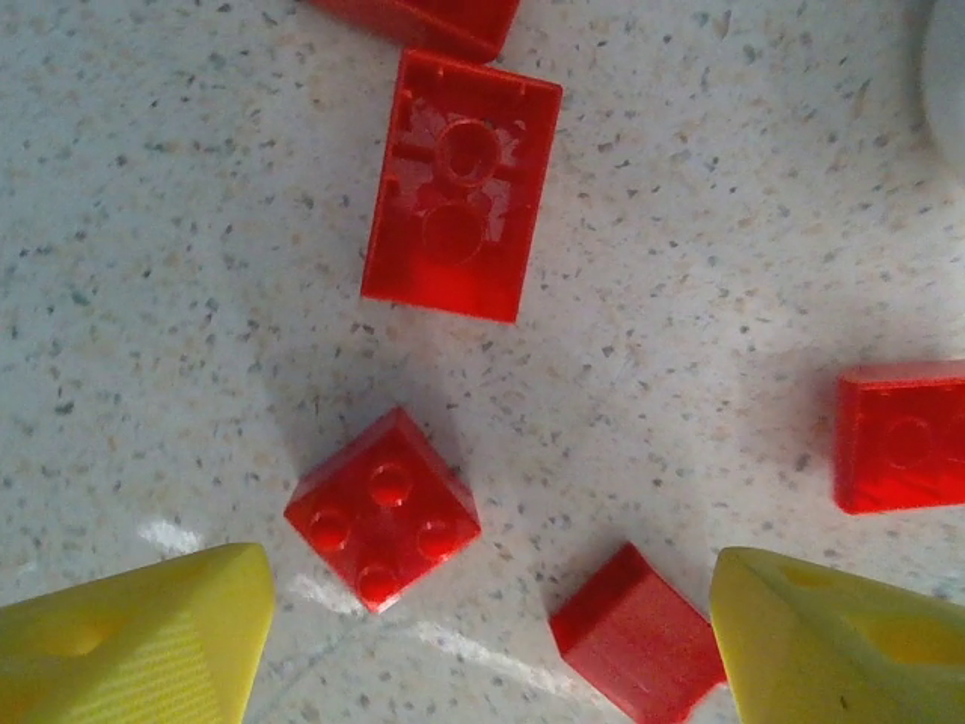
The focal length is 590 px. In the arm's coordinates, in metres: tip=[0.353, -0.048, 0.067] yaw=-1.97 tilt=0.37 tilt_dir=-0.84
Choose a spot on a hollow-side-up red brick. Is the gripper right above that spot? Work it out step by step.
Hollow-side-up red brick: pixel (460, 184)
Spot straight below the gripper: (464, 491)
Error right in the image ~ -0.002 m
Error up in the image ~ 0.066 m
Image right, in the arm's axes = (cos(yaw), sin(yaw)) = (cos(-1.97), sin(-1.97)) = (-0.389, -0.921)
Image up, in the arm's axes = (-sin(yaw), cos(yaw)) = (0.921, -0.389)
Move = error right * image right + error up * image up = -0.002 * (-0.389, -0.921) + 0.066 * (0.921, -0.389) = (0.062, -0.024) m
Target = tip + move = (0.353, -0.048) + (0.062, -0.024) = (0.415, -0.072) m
Distance to move = sqrt(0.062**2 + (-0.024)**2) = 0.066 m
Lined up (within 0.02 m)? 0.066 >= 0.02, so no
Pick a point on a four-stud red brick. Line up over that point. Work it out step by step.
Four-stud red brick: pixel (382, 506)
Spot straight below the gripper: (464, 491)
Error right in the image ~ -0.018 m
Error up in the image ~ -0.001 m
Image right, in the arm's axes = (cos(yaw), sin(yaw)) = (cos(-1.97), sin(-1.97)) = (-0.389, -0.921)
Image up, in the arm's axes = (-sin(yaw), cos(yaw)) = (0.921, -0.389)
Move = error right * image right + error up * image up = -0.018 * (-0.389, -0.921) + (-0.001) * (0.921, -0.389) = (0.006, 0.017) m
Target = tip + move = (0.353, -0.048) + (0.006, 0.017) = (0.359, -0.031) m
Distance to move = sqrt(0.006**2 + 0.017**2) = 0.018 m
Lined up already (within 0.02 m)? 0.018 < 0.02, so yes
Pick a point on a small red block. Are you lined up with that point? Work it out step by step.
Small red block: pixel (637, 634)
Spot straight below the gripper: (464, 491)
Error right in the image ~ 0.043 m
Error up in the image ~ -0.040 m
Image right, in the arm's axes = (cos(yaw), sin(yaw)) = (cos(-1.97), sin(-1.97)) = (-0.389, -0.921)
Image up, in the arm's axes = (-sin(yaw), cos(yaw)) = (0.921, -0.389)
Move = error right * image right + error up * image up = 0.043 * (-0.389, -0.921) + (-0.040) * (0.921, -0.389) = (-0.054, -0.024) m
Target = tip + move = (0.353, -0.048) + (-0.054, -0.024) = (0.299, -0.072) m
Distance to move = sqrt((-0.054)**2 + (-0.024)**2) = 0.059 m
Lined up (within 0.02 m)? 0.059 >= 0.02, so no
